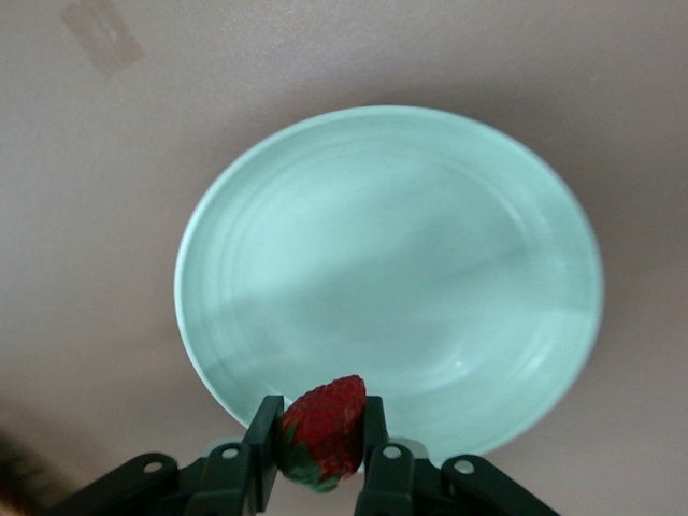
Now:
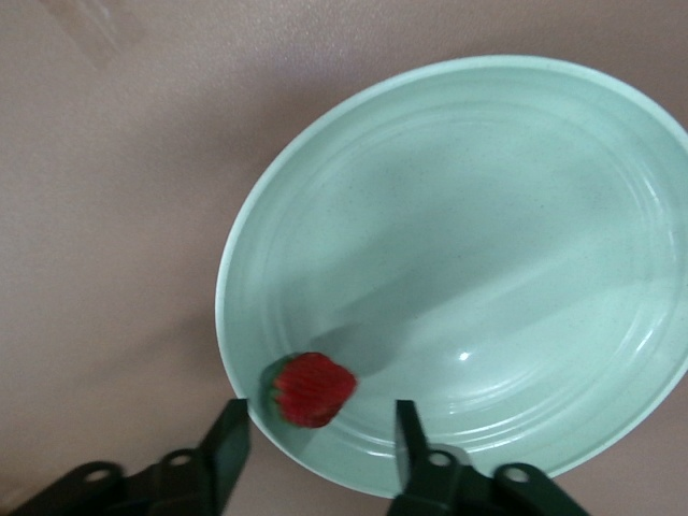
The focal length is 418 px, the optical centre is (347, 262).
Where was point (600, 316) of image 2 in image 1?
[506, 329]
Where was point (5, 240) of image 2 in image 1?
[18, 204]
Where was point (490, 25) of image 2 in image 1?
[421, 76]
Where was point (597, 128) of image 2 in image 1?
[499, 170]
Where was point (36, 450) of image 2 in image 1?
[26, 381]
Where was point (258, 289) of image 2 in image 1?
[214, 269]
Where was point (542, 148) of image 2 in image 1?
[459, 181]
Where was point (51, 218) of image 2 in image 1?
[56, 191]
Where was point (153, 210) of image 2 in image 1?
[138, 194]
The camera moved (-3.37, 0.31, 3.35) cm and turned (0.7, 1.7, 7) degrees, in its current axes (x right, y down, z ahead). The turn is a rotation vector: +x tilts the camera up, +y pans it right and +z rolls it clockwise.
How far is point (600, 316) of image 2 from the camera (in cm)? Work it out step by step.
Same point in image 1: (506, 329)
Lens distortion: small
With the camera's turn undone = (506, 329) rotated by (-0.7, -1.7, -7) degrees = (499, 315)
Parallax in x = 499 - 600 = -101 px
Pixels from centre = 499 - 347 = 152 px
Depth = (focal length * move right - pixels from centre * move ahead) / parallax = (418 * (-3.37) - 152 * 3.35) / (-101) = (-1408.66 - 509.2) / (-101) = -1917.86 / (-101) = 19.0 cm
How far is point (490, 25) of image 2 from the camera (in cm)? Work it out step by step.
Same point in image 1: (421, 76)
Lens distortion: small
With the camera's turn undone = (421, 76) rotated by (-0.7, -1.7, -7) degrees = (385, 76)
Parallax in x = 385 - 490 = -105 px
Pixels from centre = 385 - 347 = 38 px
Depth = (focal length * move right - pixels from centre * move ahead) / parallax = (418 * (-3.37) - 38 * 3.35) / (-105) = (-1408.66 - 127.3) / (-105) = -1535.96 / (-105) = 14.6 cm
